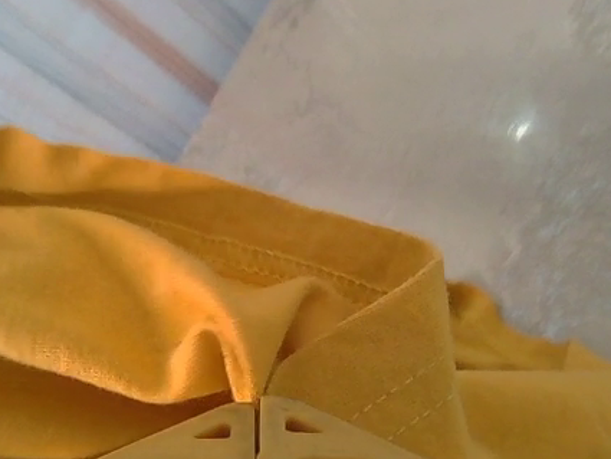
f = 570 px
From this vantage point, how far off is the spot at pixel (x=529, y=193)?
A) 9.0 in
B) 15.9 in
B
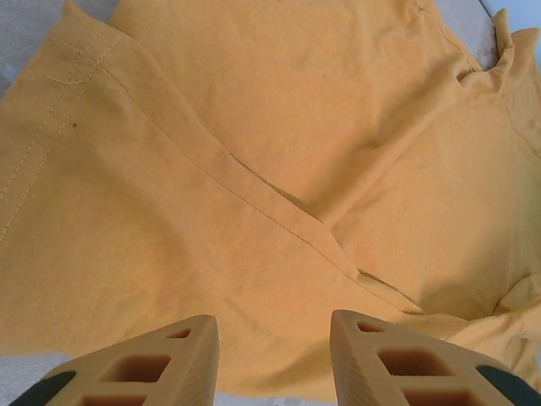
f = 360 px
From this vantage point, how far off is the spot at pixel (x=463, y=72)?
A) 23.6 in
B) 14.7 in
B
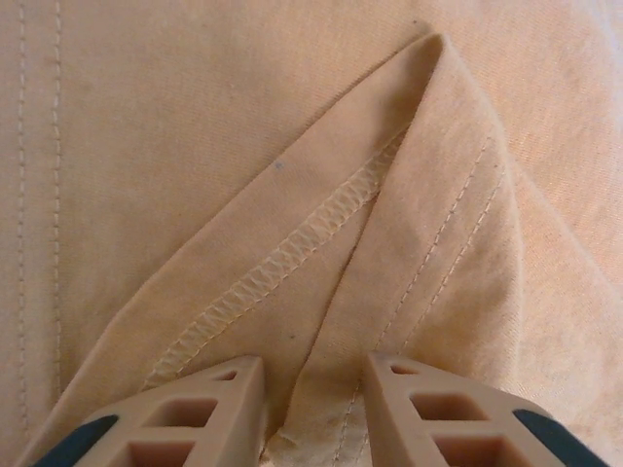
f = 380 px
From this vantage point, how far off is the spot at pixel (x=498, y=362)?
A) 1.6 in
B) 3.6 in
B
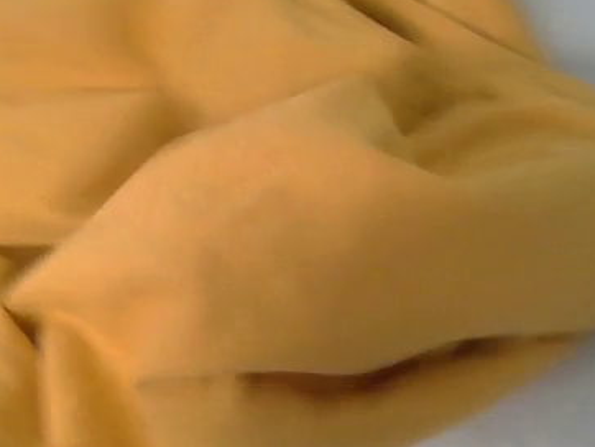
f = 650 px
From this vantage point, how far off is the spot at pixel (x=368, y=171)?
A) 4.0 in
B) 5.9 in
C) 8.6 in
B
